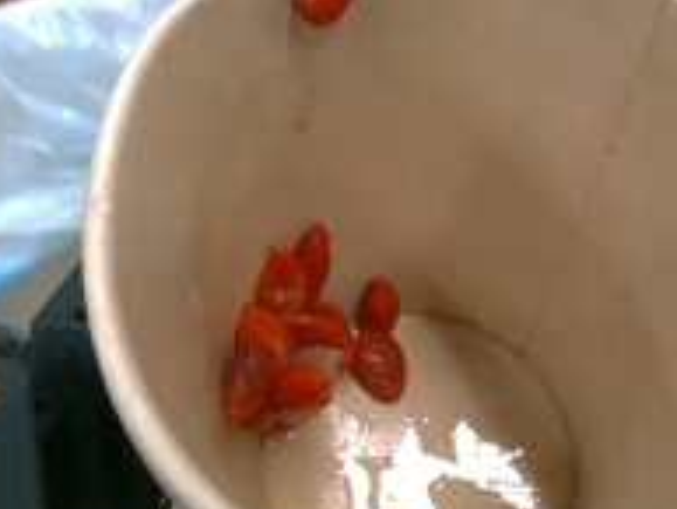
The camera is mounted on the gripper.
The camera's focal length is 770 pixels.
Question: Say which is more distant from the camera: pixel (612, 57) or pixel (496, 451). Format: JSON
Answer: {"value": "pixel (496, 451)"}

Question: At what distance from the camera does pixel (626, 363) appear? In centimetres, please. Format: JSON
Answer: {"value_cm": 11.6}

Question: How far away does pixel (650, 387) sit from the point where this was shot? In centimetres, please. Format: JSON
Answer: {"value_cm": 10.4}

